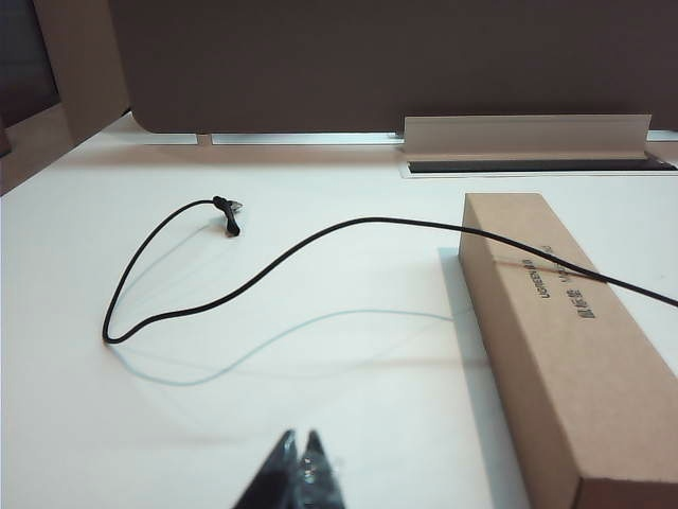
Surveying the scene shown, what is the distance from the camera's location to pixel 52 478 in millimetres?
262

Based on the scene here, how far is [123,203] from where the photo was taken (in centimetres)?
59.2

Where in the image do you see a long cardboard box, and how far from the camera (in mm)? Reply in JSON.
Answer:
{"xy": [561, 340], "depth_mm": 258}

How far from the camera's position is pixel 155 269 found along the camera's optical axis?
1.487ft

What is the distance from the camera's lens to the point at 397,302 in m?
0.403

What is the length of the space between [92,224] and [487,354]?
0.445 meters

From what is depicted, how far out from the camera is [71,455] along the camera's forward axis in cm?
27.6

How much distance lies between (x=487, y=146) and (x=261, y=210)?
384 millimetres

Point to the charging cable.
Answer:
(319, 234)

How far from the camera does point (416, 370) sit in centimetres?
33.3

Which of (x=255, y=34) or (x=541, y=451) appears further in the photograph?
(x=255, y=34)

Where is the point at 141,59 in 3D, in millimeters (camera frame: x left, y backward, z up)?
(312, -729, 295)

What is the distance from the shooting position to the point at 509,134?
0.739m

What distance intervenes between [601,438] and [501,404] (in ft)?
0.347

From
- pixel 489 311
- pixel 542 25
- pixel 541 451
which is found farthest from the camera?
pixel 542 25

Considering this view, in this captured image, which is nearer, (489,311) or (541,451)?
(541,451)

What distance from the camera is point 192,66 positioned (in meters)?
0.733

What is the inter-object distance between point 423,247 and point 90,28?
1190 mm

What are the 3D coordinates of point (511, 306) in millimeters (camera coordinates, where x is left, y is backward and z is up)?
(-98, -291, -31)
